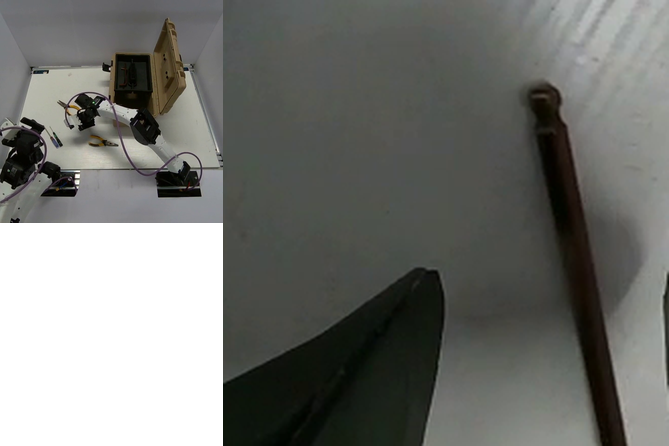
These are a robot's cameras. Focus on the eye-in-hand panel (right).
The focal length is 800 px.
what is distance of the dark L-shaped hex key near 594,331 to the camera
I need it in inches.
6.3 inches.

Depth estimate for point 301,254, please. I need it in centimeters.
15.2 centimeters.

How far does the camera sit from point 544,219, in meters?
0.152 meters.

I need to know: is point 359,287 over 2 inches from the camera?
Yep.

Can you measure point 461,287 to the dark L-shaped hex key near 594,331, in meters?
0.029 meters.

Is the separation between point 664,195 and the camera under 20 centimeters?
Yep.

